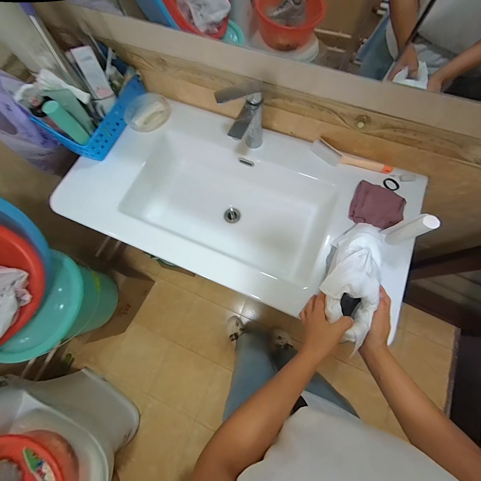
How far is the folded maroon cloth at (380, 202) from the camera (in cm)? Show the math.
Edges: (351, 199), (403, 216)
True span across the line of sight ≈ 15.1 cm
Apparent span = sqrt((403 - 351)^2 + (216 - 199)^2) = 55 px
Focal length ≈ 210 px
Distance from the camera = focal length * true span / apparent span = 210 * 15.1 / 55 = 57.7 cm
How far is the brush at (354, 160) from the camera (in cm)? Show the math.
Edges: (312, 142), (388, 173)
True span across the line of sight ≈ 24.0 cm
Apparent span = sqrt((388 - 312)^2 + (173 - 142)^2) = 82 px
Distance from the camera = focal length * true span / apparent span = 210 * 24.0 / 82 = 61.5 cm
